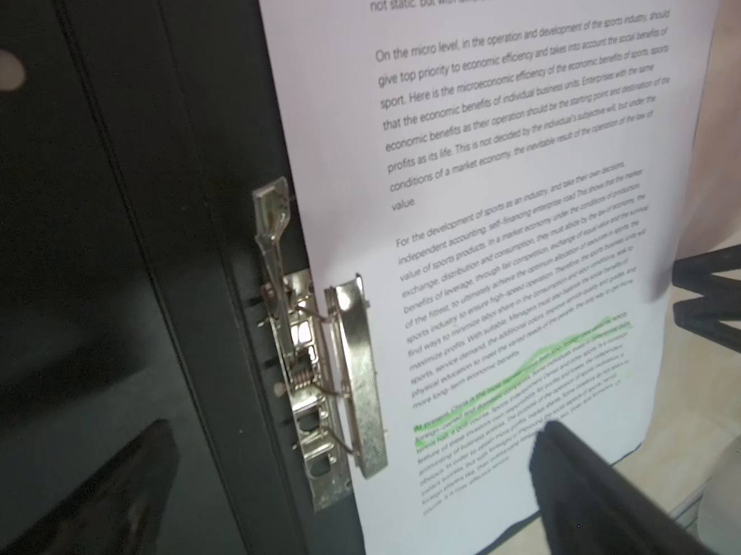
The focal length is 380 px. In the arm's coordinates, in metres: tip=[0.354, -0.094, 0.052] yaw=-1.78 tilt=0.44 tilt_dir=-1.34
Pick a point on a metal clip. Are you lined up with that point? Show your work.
Metal clip: pixel (306, 346)
Where the gripper would land: (306, 358)
Error right in the image ≈ 0.000 m
Error up in the image ≈ 0.004 m
Image right, in the arm's axes = (cos(yaw), sin(yaw)) = (cos(-1.78), sin(-1.78)) = (-0.208, -0.978)
Image up, in the arm's axes = (-sin(yaw), cos(yaw)) = (0.978, -0.208)
Move = error right × image right + error up × image up = 0.000 × (-0.208, -0.978) + 0.004 × (0.978, -0.208) = (0.004, -0.001) m
New position = tip + move = (0.354, -0.094) + (0.004, -0.001) = (0.358, -0.095) m
Distance to move = √(0.004² + (-0.001)²) = 0.004 m
Lined up (within 0.02 m)? 0.004 < 0.02, so yes
